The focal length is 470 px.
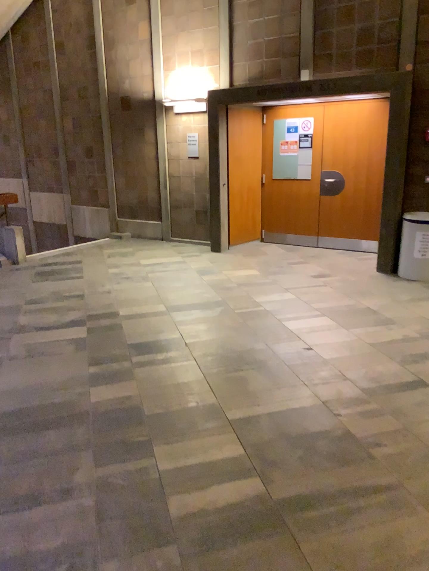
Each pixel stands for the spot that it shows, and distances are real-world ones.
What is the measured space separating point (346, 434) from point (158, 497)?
105cm

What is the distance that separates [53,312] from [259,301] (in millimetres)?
1986

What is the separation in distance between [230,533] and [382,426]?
1127 mm

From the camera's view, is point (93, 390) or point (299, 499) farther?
point (93, 390)

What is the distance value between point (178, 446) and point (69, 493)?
1.90ft

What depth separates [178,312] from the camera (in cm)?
440

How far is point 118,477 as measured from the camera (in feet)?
7.34

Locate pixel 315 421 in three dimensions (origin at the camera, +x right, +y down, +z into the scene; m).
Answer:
(0.57, 0.80, 2.67)

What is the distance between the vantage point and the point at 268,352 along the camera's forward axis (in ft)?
11.7

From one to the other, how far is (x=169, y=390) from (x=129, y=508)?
1019 mm

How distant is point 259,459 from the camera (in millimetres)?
2355

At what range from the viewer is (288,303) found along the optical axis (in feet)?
15.3

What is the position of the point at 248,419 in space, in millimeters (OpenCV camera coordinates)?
(196, 797, 2695)

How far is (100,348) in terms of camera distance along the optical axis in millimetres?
3684

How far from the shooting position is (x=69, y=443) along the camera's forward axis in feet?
8.20

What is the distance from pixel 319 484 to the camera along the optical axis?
218 centimetres

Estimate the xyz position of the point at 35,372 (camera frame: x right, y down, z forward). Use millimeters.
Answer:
(-1245, 654, 3324)

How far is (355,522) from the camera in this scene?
1.95 metres

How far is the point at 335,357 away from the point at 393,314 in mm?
1173
